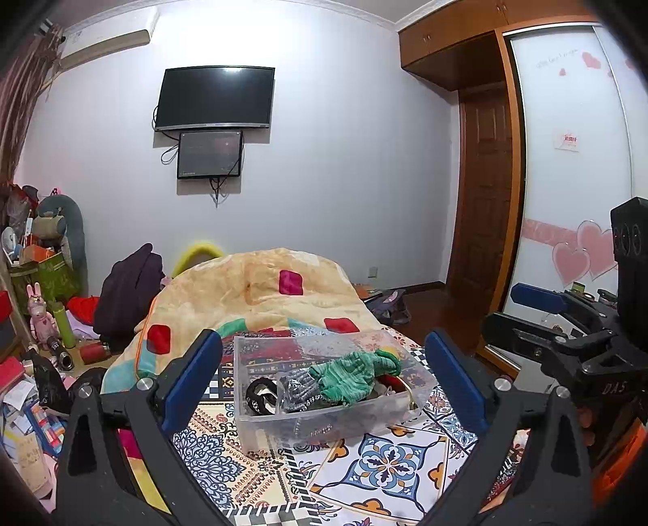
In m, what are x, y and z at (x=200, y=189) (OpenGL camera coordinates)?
(-0.770, 0.444, -1.362)

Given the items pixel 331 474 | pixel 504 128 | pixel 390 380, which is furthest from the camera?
pixel 504 128

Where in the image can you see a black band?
[261, 394]

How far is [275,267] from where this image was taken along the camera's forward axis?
844 mm

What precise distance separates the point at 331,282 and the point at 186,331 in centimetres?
53.7

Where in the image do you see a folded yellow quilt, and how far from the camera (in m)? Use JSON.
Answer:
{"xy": [259, 283], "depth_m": 0.787}

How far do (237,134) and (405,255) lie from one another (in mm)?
1640

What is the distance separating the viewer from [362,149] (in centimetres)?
168.9

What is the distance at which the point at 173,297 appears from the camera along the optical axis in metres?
0.70

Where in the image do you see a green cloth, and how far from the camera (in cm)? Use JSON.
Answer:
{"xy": [348, 376], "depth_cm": 27.6}

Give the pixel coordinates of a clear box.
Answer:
(324,408)

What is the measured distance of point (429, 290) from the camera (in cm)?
230.0

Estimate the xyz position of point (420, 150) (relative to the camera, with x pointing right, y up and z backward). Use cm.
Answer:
(82.8, 95.6, -188.4)

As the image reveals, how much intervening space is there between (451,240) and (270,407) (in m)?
2.38

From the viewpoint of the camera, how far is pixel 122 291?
0.63m

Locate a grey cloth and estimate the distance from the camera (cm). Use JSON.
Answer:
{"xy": [297, 390], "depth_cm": 26.9}

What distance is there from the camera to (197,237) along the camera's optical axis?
1.44 metres

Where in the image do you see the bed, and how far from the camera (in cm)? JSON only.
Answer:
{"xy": [389, 457], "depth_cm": 23.1}

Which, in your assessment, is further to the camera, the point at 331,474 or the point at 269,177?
the point at 269,177

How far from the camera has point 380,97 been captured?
1.62m

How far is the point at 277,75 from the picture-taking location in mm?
1308

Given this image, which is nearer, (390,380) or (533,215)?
(390,380)

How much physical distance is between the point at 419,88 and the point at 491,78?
2.304 feet
